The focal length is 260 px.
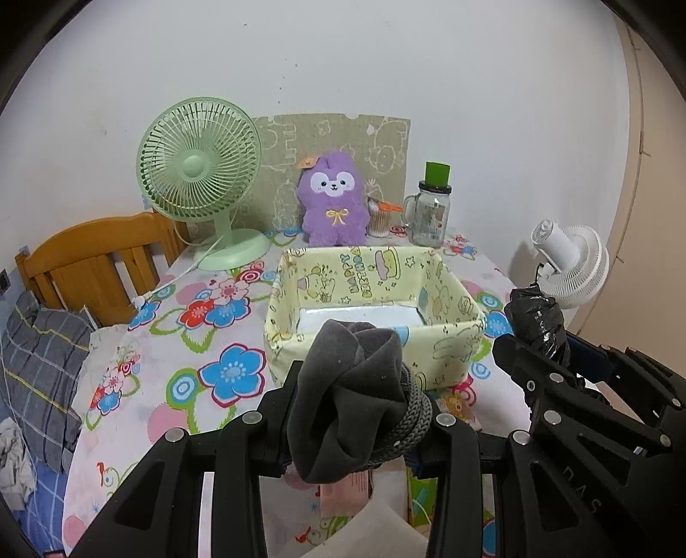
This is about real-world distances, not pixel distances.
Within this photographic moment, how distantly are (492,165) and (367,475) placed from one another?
2.483 ft

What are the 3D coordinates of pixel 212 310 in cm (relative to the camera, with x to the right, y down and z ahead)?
(-20.4, 1.5, 36.7)

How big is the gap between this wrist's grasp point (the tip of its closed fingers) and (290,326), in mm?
152

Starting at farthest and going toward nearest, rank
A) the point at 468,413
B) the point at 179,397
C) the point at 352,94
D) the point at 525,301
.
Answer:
the point at 352,94
the point at 179,397
the point at 468,413
the point at 525,301

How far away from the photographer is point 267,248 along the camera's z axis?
525mm

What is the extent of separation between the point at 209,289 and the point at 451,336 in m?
0.386

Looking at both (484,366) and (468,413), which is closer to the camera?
(468,413)

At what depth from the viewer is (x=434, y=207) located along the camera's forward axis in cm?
49.8

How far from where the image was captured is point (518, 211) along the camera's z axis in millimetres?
668

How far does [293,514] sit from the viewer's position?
160 mm

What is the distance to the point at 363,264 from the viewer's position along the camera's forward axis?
32.7 centimetres

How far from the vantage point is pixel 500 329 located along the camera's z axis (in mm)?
343

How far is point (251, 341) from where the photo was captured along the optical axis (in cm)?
32.0

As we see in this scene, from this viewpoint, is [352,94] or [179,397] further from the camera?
[352,94]

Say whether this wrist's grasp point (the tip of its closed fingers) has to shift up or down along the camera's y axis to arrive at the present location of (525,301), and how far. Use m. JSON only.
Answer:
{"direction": "up", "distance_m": 0.034}

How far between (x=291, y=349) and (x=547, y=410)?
16.7 cm

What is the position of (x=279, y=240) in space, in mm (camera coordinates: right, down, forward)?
(-150, -134, 569)

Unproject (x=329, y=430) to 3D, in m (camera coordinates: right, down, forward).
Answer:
(-0.005, 0.036, 0.067)

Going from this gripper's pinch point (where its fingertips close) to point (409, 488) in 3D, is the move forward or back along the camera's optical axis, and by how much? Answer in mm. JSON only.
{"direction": "forward", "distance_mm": 31}

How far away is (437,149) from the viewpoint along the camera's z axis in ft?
1.794

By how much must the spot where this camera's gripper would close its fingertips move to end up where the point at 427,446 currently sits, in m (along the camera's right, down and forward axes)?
(0.025, 0.010, -0.061)

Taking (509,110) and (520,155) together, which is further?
(520,155)

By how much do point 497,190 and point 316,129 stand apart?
522 millimetres

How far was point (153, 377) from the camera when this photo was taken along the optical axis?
25.5cm

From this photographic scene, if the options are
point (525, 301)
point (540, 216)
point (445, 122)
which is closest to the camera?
point (525, 301)

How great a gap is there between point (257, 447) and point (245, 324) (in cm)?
30.1

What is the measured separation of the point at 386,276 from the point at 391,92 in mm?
459
